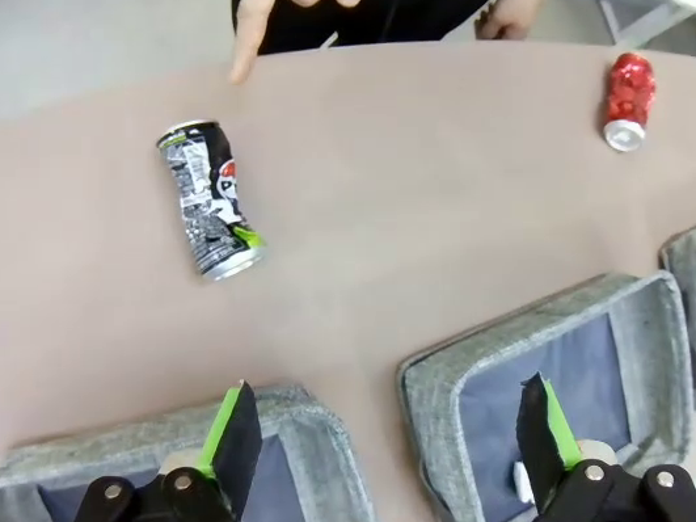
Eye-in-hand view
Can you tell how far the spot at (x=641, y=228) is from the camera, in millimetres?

489 millimetres

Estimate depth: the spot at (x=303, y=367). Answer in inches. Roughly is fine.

15 inches

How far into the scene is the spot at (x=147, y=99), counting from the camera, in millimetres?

359 millimetres

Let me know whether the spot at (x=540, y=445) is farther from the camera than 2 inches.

yes

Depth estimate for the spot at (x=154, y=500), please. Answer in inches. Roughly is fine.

4 inches

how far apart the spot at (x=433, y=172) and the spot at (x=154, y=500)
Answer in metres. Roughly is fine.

0.37 metres

